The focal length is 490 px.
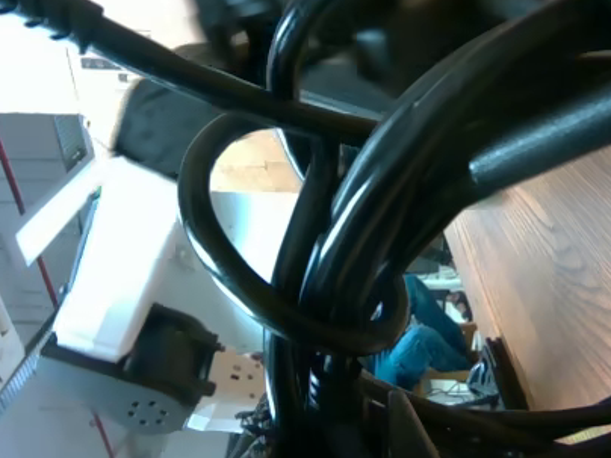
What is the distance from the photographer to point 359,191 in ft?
0.256

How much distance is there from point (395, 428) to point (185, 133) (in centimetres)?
23.7

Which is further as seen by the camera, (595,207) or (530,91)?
(595,207)

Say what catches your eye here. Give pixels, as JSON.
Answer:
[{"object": "coiled cords", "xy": [372, 227]}]

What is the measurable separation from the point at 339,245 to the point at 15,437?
13.318ft

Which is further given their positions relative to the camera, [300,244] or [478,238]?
[478,238]

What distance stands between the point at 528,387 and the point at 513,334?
0.234 ft

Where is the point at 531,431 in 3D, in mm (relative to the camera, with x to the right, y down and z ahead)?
(53, 48, 109)

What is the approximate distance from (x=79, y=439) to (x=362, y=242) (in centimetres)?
434.7

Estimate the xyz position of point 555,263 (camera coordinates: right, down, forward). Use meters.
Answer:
(0.247, 0.034, 0.460)

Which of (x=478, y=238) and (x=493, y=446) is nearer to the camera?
(x=493, y=446)

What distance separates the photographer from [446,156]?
7.8cm

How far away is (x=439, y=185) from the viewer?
0.258ft

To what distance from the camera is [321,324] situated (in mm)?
82

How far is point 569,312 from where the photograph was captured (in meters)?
0.428

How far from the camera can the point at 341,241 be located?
0.080m

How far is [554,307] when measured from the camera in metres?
0.461

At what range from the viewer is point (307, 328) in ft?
0.266
